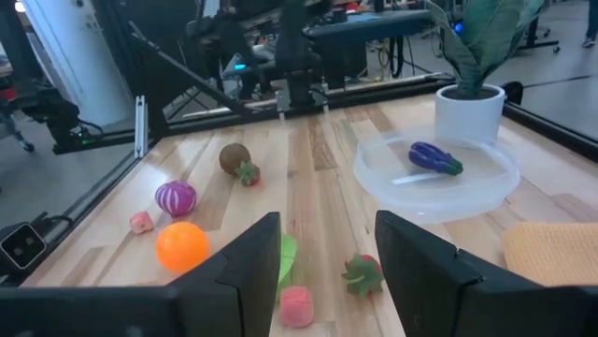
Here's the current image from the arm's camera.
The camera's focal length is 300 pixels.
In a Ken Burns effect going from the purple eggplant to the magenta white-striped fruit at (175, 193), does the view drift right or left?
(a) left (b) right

a

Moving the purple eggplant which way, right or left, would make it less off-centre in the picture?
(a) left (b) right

a

